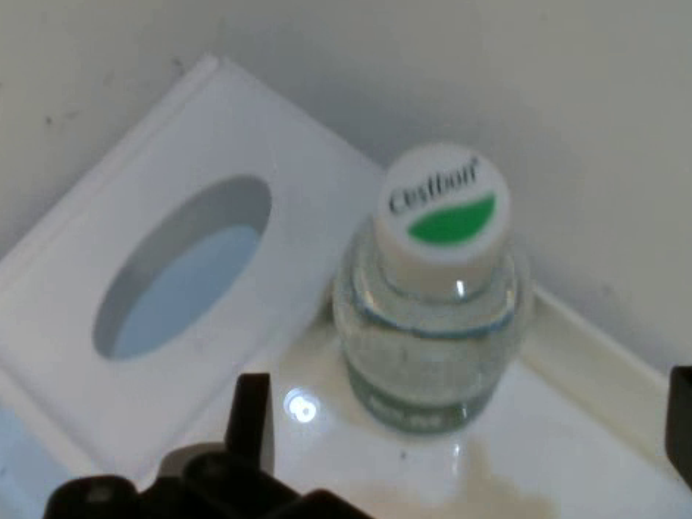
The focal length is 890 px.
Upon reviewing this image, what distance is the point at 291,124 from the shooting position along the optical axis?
35.5 centimetres

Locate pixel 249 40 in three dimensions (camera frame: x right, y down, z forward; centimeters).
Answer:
(-5.1, -11.5, 46.1)

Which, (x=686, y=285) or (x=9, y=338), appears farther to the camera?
(x=686, y=285)

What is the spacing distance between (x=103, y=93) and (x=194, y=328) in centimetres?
18.4

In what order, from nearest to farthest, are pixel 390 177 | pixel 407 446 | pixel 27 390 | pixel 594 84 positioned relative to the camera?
pixel 390 177
pixel 27 390
pixel 407 446
pixel 594 84

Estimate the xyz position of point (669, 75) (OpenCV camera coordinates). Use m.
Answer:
(0.154, -0.088, 0.436)

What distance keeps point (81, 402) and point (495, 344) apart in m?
0.153

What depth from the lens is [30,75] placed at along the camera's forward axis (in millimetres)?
464

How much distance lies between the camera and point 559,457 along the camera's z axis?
374mm

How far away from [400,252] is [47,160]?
0.948 ft

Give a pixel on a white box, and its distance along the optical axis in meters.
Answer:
(53,287), 0.338 meters

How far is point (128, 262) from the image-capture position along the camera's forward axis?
1.139 feet

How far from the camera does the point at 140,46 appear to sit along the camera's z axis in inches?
18.32

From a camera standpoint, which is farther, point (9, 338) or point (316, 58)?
point (316, 58)

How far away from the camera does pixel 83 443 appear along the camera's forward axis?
31.4 centimetres

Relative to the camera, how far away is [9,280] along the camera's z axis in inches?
13.37

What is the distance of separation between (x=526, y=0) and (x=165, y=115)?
0.205 meters

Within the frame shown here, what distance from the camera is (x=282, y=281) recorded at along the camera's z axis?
332 mm

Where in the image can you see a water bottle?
(434, 296)
